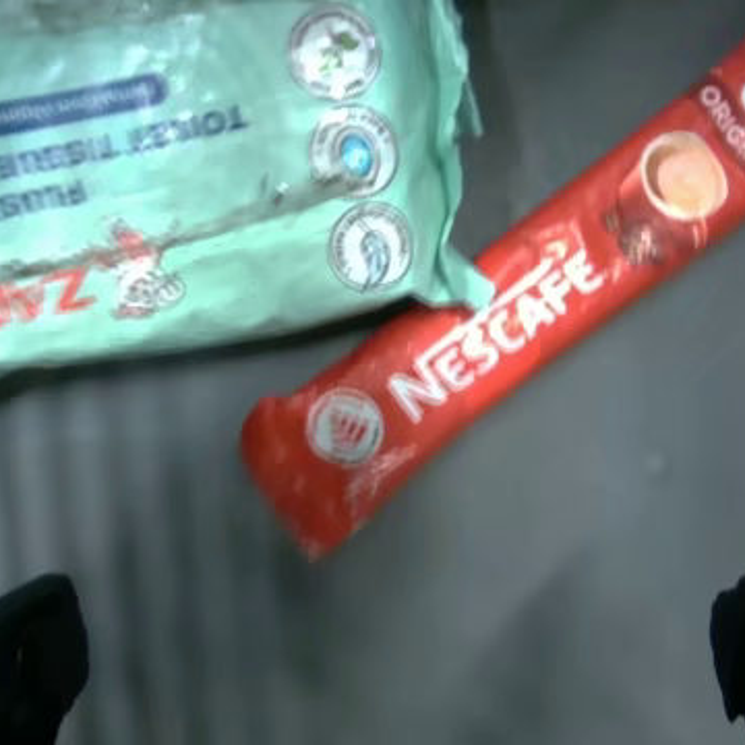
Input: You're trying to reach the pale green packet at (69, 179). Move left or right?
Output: left
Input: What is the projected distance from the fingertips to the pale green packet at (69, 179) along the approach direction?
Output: ~0.04 metres
